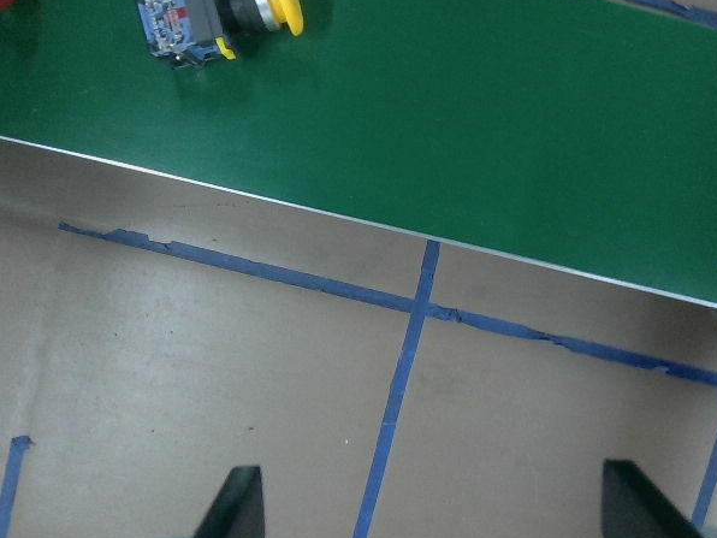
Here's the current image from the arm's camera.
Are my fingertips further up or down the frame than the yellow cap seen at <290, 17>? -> Down.
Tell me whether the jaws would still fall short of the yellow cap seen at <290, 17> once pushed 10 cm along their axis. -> Yes.
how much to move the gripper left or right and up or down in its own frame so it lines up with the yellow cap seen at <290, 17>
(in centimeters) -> Left by 6.4 cm, up by 17.7 cm.
